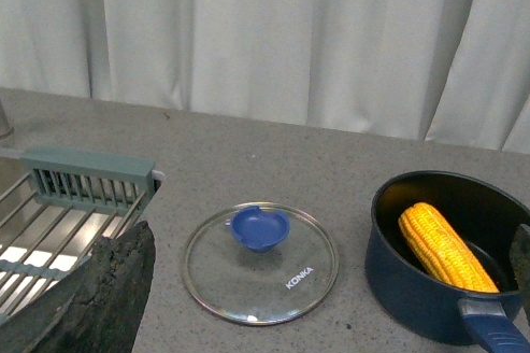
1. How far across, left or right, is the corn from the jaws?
5.3 in right.
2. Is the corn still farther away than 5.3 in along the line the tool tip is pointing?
Yes.
